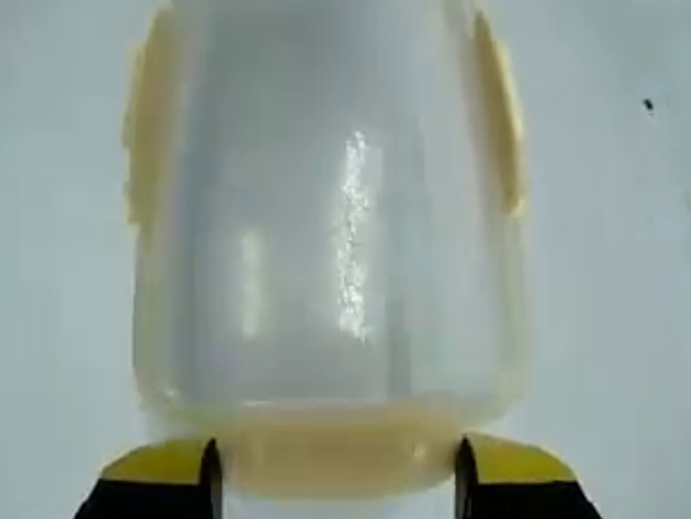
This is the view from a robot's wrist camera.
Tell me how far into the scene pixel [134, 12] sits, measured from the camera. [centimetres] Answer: Its depth is about 25.6 cm.
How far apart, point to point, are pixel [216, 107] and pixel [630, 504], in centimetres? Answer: My estimate is 34.3 cm.
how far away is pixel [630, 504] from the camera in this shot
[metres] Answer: Pixel [630, 504] sits about 0.253 m away.
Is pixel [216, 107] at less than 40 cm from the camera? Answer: yes
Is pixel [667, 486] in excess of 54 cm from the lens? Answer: no
